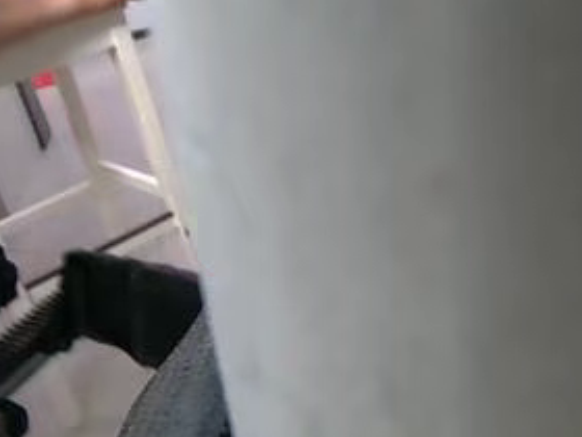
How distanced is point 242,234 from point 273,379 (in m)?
0.011

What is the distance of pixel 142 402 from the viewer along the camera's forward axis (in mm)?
75

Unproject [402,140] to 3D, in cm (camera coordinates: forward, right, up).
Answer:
(4.8, 0.6, 0.4)

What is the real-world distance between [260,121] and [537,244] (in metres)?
0.018

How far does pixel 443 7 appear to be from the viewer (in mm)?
44

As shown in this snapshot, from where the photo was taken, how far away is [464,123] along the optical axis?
0.046m

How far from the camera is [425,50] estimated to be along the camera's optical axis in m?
0.045

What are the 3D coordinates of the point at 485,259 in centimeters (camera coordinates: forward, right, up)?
(5.0, 1.2, -0.2)

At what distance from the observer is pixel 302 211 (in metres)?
0.053

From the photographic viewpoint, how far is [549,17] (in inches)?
1.67

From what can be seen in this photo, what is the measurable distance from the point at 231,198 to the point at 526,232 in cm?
1.9

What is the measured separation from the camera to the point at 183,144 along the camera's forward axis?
0.058 meters

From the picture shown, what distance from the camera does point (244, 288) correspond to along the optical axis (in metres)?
0.058

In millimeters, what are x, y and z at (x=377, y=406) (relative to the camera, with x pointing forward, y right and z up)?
(57, 6, -12)

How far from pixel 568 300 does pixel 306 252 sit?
1.6 centimetres

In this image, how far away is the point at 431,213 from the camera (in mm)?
49
